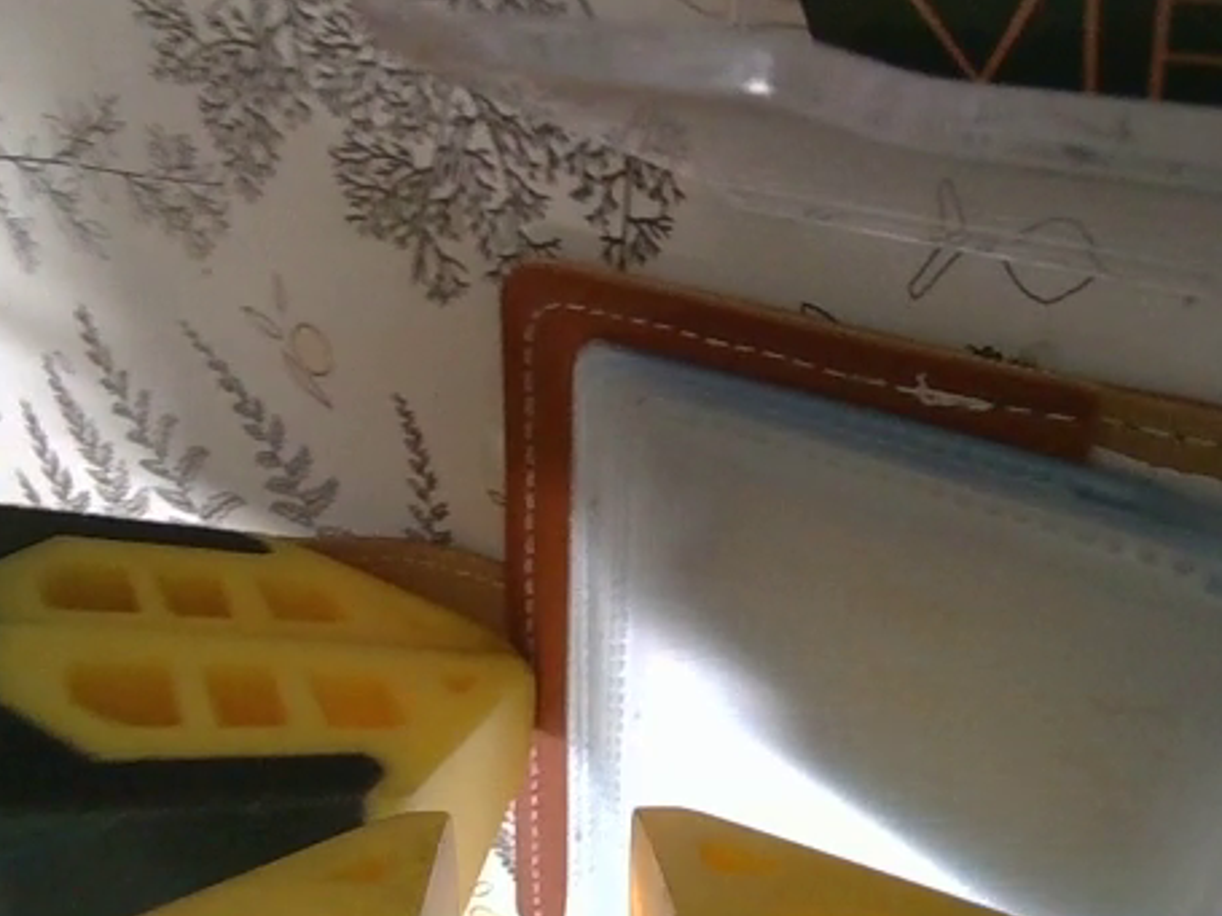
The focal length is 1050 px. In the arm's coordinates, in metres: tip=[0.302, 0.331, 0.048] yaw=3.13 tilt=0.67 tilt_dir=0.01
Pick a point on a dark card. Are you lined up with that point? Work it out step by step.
Dark card: at (1062, 14)
Spot straight below the gripper: (685, 712)
Error right in the image ≈ 0.027 m
Error up in the image ≈ 0.069 m
Image right, in the arm's axes = (cos(yaw), sin(yaw)) = (cos(3.13), sin(3.13)) = (-1.000, 0.012)
Image up, in the arm's axes = (-sin(yaw), cos(yaw)) = (-0.012, -1.000)
Move = error right × image right + error up × image up = 0.027 × (-1.000, 0.012) + 0.069 × (-0.012, -1.000) = (-0.028, -0.069) m
Target = tip + move = (0.302, 0.331) + (-0.028, -0.069) = (0.274, 0.262) m
Length of the move = √((-0.028)² + (-0.069)²) = 0.074 m
Lined up (within 0.02 m)? 0.074 ≥ 0.02, so no
